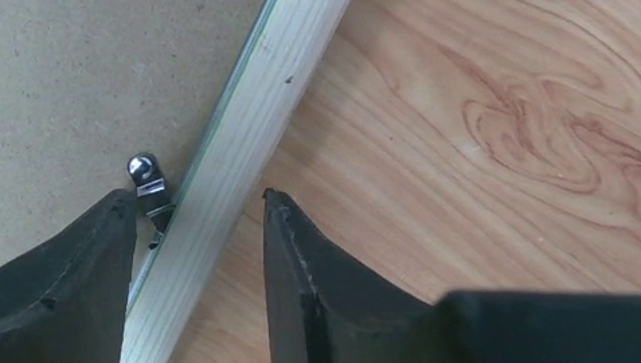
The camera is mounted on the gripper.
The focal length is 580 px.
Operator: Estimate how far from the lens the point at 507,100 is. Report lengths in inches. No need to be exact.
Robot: 7 in.
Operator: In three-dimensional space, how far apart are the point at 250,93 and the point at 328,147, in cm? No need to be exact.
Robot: 3 cm.
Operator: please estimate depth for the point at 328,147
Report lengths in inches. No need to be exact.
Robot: 6 in.
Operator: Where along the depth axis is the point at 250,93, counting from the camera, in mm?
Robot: 139 mm.
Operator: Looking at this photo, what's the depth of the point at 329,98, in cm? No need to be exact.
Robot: 16 cm.
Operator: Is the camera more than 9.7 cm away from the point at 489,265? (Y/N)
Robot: Y.
